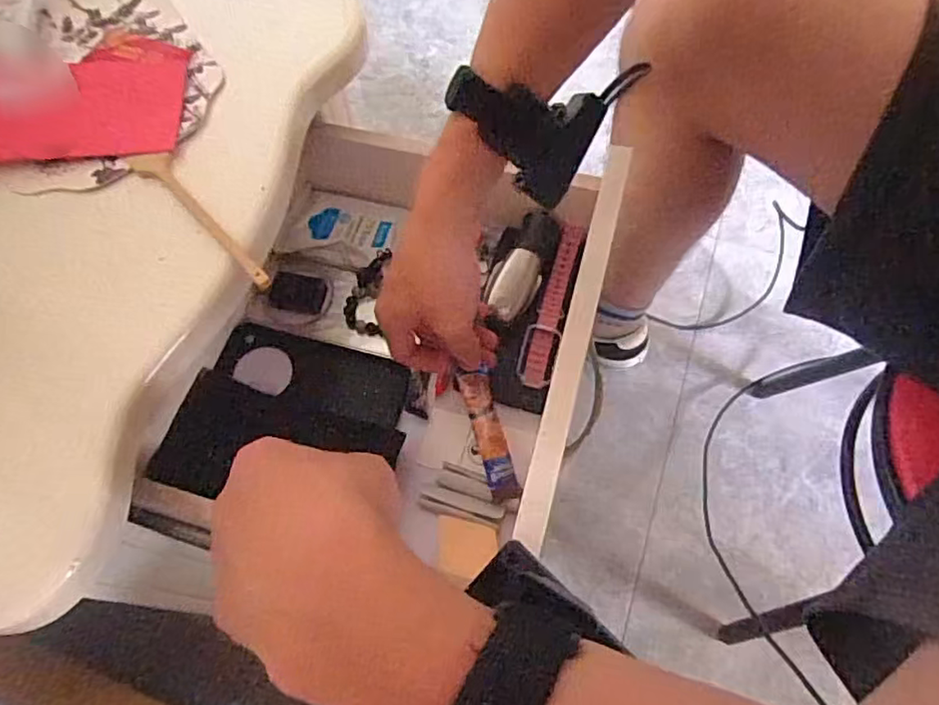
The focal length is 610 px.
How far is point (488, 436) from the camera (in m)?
0.45
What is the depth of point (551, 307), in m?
0.51
